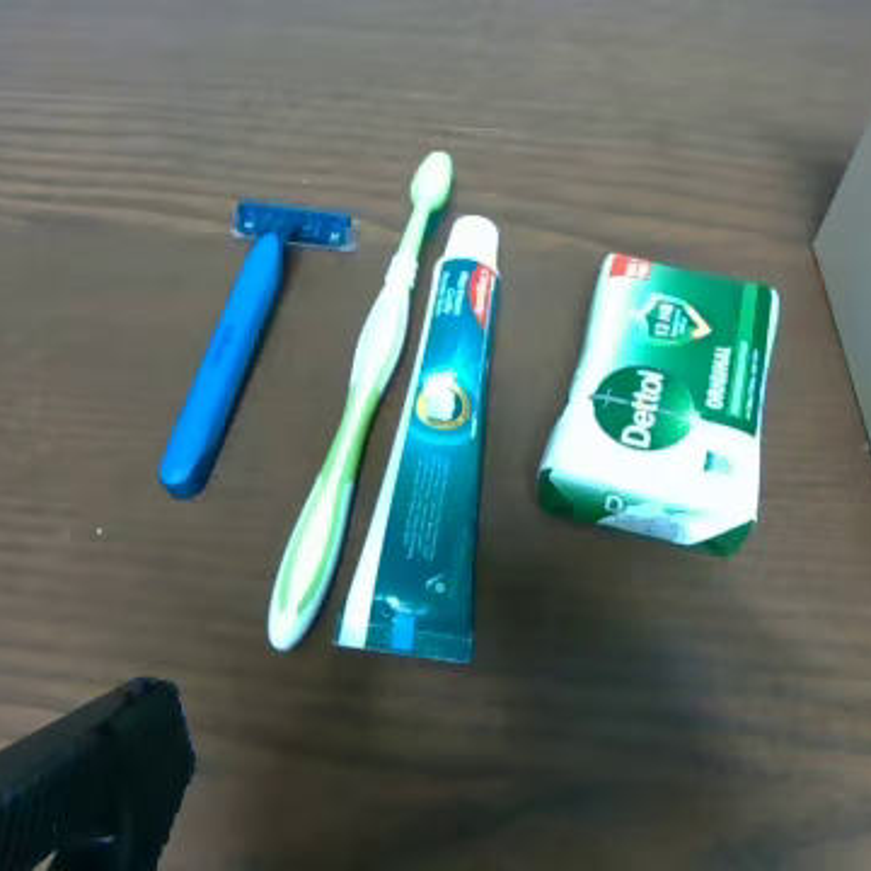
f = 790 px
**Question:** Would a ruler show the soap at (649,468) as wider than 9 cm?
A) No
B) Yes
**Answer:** A

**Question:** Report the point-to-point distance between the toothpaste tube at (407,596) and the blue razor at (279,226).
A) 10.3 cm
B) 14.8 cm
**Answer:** B

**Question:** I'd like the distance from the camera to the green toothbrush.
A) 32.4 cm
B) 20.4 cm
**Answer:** B

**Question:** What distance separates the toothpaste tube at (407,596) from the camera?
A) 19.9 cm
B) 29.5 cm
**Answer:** A

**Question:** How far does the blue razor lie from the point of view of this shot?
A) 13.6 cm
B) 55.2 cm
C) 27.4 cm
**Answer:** C

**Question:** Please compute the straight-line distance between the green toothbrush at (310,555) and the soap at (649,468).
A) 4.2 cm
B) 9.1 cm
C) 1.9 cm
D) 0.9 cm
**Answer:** B

